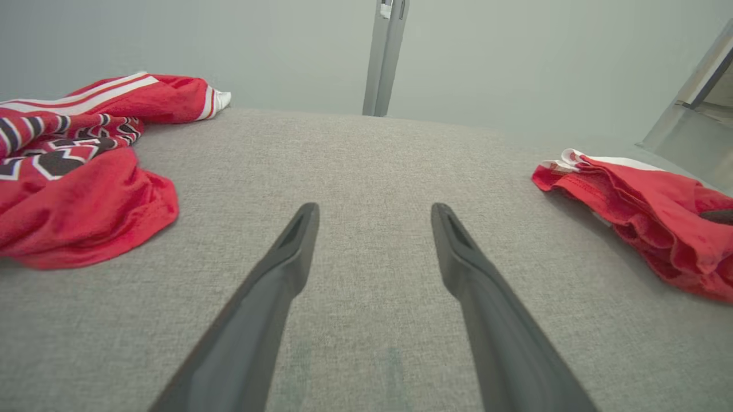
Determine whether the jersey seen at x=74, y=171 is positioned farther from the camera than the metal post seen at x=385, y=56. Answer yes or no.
No.

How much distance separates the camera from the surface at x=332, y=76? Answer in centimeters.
About 66.4cm.

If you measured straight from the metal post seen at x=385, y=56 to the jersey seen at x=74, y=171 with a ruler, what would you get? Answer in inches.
About 24.9in.

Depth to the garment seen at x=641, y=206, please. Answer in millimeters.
About 219mm.

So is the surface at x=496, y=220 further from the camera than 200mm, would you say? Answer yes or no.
Yes.

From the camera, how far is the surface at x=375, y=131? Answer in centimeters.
About 35.8cm.

